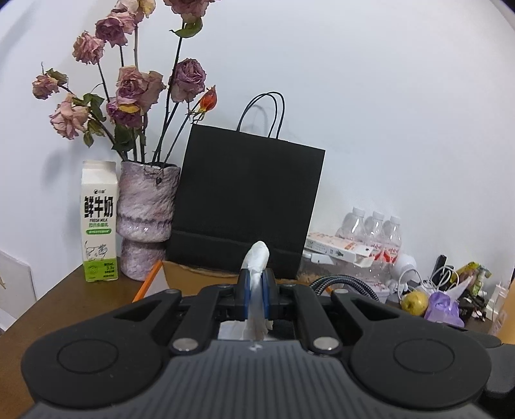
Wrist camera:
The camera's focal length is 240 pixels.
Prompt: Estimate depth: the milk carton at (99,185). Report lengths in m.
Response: about 0.36 meters

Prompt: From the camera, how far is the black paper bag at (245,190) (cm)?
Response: about 43 centimeters

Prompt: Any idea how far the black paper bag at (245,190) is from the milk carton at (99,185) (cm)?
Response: about 27 centimeters

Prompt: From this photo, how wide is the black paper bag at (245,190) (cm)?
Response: about 25 centimeters

